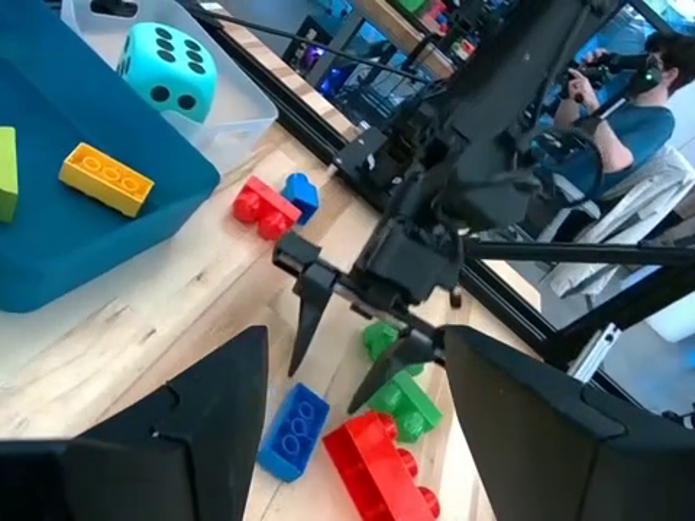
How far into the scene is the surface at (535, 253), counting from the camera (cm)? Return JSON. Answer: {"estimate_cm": 63.2}
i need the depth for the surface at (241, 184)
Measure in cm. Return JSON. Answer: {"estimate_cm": 51.5}
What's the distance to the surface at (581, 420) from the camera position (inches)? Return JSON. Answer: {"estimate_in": 2.5}
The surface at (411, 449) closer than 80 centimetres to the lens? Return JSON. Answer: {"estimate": true}
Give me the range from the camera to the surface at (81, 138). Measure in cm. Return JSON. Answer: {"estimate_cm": 40.7}
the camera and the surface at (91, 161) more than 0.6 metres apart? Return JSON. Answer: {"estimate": false}
